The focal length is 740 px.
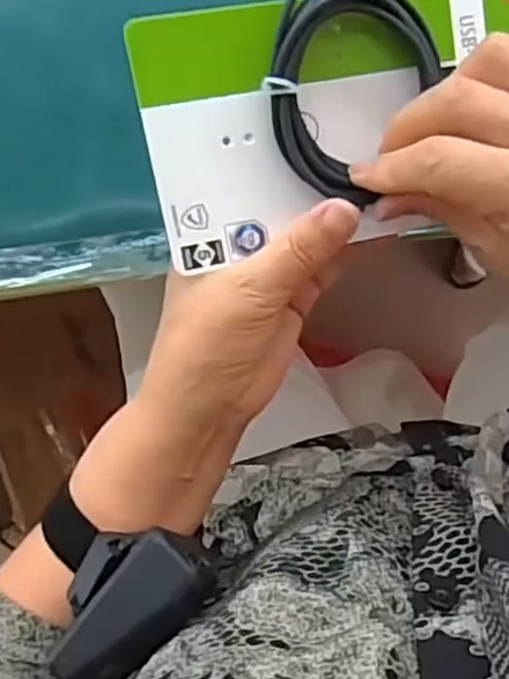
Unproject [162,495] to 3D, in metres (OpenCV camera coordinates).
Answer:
(-0.039, 0.068, 0.323)

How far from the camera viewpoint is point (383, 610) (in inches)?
10.16

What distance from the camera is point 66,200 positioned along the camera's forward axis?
403 millimetres

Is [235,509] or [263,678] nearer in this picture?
[263,678]

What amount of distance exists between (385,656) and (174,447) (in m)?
0.126

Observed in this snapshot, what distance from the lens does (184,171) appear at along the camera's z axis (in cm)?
30.1

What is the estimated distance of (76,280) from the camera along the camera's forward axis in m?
0.395

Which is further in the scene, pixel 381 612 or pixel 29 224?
pixel 29 224

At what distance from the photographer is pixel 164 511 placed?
0.326 m

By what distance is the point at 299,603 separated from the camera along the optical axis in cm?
27.0

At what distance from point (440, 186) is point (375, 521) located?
0.154 metres

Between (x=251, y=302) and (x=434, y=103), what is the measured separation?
104 millimetres

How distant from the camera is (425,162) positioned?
26.4cm

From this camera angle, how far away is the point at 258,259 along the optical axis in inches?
11.78

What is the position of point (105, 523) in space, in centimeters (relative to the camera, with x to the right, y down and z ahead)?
(-6.2, 7.8, 31.6)

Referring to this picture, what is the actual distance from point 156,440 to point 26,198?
0.552 feet

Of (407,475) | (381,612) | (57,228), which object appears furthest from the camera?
(57,228)

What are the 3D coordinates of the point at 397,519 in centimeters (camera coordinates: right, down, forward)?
(6.6, 8.3, 33.4)

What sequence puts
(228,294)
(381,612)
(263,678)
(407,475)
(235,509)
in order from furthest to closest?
(235,509) → (407,475) → (228,294) → (381,612) → (263,678)

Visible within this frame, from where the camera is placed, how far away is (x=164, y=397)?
30.9cm

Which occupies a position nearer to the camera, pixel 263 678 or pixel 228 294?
pixel 263 678

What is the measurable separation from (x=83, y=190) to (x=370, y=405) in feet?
1.100

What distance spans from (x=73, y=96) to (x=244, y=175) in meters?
0.145
